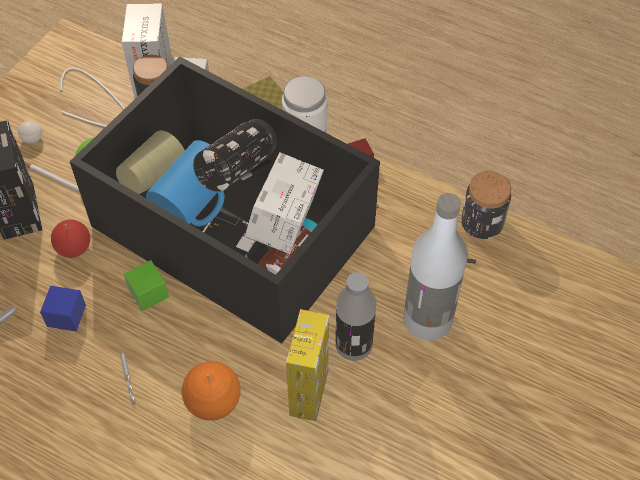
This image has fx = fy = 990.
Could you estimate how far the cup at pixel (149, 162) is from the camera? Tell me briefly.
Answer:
The camera is separated from the cup at pixel (149, 162) by 1.53 m.
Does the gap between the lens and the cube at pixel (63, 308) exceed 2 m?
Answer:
No.
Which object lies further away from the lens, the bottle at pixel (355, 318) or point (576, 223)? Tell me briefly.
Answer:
Of the two, the bottle at pixel (355, 318) and point (576, 223), the farther is point (576, 223).
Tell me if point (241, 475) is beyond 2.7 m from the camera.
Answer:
No.
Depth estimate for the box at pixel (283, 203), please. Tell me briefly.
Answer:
Along the camera's viewing axis, the box at pixel (283, 203) is 1.44 m out.
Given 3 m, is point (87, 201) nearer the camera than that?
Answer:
Yes.
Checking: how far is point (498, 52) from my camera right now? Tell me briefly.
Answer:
Along the camera's viewing axis, point (498, 52) is 2.74 m out.
